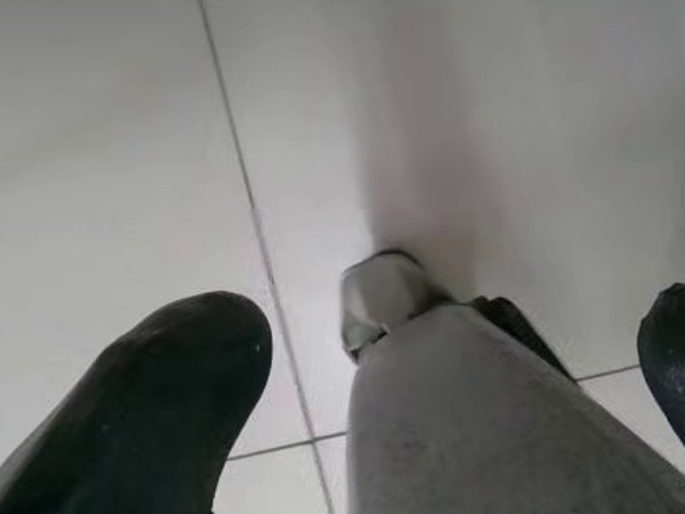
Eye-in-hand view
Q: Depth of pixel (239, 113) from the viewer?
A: 62.2cm
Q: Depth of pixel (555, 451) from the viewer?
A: 12.4cm
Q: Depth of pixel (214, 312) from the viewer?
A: 9.2cm
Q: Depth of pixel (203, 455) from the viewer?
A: 8.1cm
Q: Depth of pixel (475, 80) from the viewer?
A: 59.3cm
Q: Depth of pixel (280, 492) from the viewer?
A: 64.3cm
